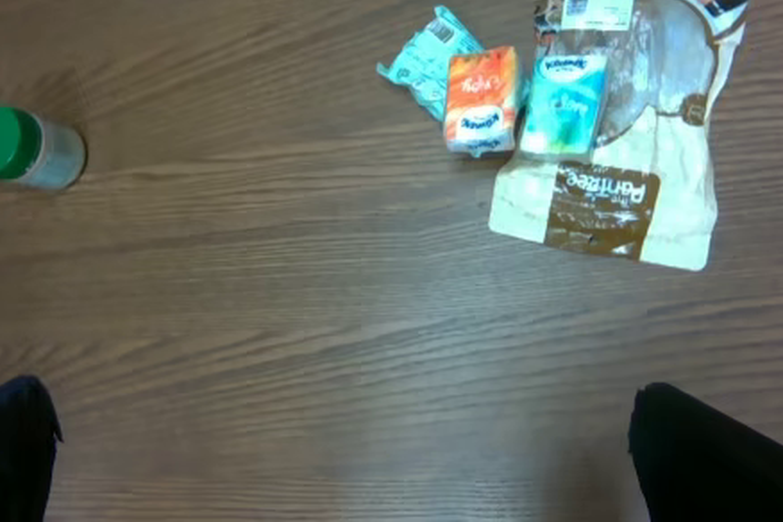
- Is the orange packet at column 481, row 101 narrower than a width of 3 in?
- yep
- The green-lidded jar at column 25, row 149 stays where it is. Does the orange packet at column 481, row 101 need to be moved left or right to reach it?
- left
